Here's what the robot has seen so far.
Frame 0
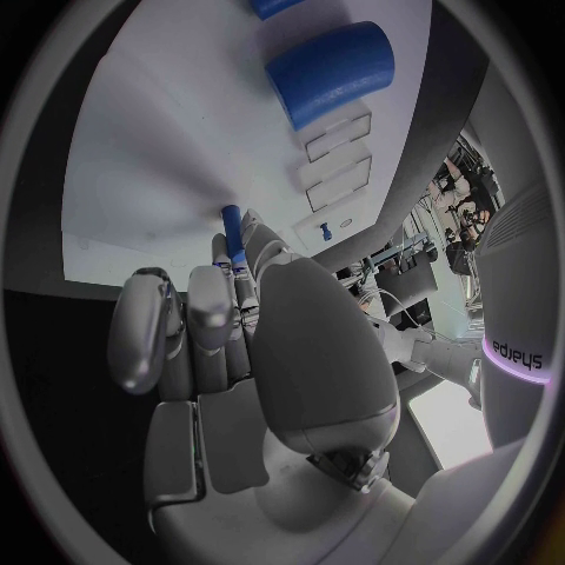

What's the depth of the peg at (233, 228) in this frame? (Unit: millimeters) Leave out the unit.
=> 119
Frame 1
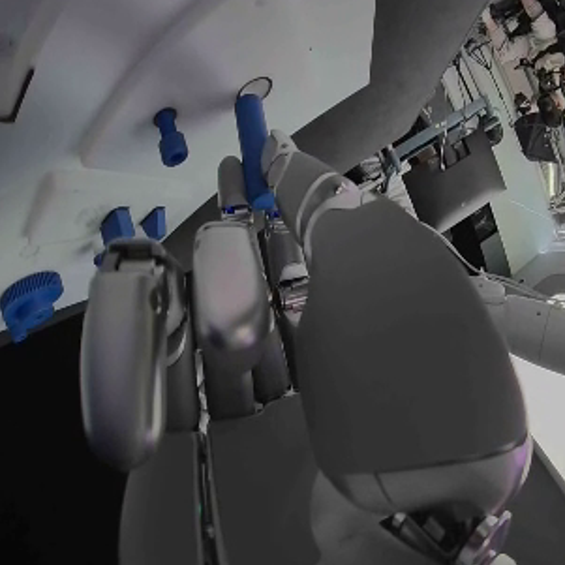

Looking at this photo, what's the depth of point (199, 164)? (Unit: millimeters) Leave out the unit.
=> 179
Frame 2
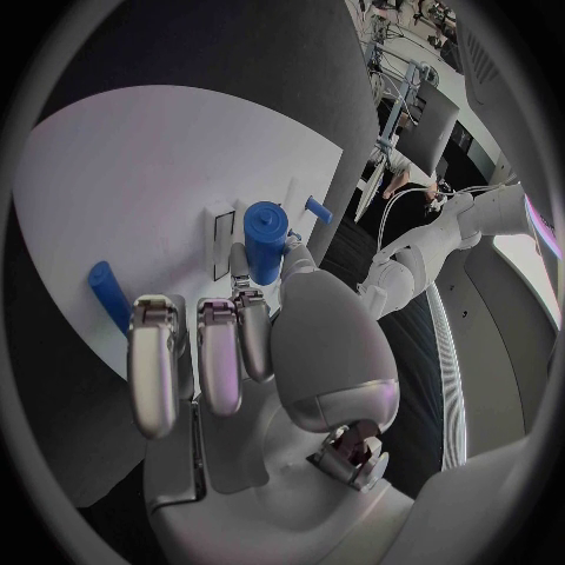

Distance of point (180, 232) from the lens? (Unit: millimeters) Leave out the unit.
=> 95
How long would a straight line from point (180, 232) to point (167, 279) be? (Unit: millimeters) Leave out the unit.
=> 32
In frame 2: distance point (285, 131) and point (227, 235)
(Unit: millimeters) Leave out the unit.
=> 93
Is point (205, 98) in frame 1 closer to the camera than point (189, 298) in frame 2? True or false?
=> True
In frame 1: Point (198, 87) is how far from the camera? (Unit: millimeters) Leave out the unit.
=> 104
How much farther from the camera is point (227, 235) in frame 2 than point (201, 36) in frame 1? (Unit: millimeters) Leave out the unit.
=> 42
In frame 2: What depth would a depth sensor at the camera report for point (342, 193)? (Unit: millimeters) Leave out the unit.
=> 426
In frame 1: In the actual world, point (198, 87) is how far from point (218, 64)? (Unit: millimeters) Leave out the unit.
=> 14
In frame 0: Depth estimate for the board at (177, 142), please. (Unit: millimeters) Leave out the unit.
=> 70
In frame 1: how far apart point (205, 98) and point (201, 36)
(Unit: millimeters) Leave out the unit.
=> 36
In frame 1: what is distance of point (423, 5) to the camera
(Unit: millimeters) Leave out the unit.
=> 111
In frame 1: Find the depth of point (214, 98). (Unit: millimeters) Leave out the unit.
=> 118
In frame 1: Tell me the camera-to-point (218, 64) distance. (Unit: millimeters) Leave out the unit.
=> 97
